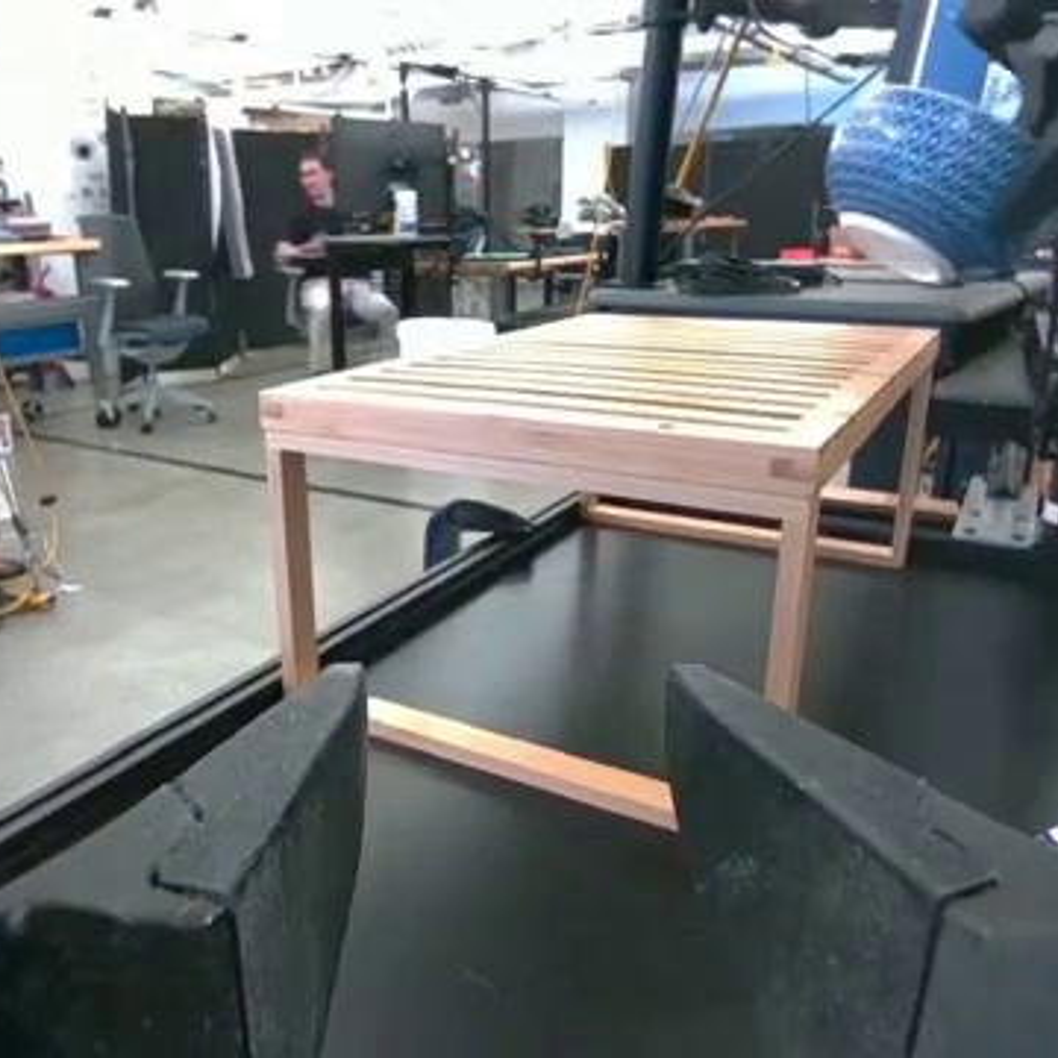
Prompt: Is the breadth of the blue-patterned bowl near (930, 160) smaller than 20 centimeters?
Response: yep

